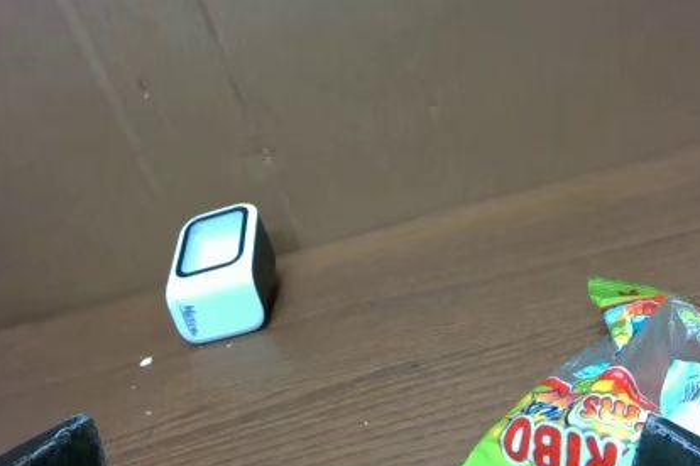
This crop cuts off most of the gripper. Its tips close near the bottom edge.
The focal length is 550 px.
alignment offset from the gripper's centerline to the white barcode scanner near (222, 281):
0.13 m left and 0.17 m down.
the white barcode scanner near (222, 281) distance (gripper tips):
0.43 m.
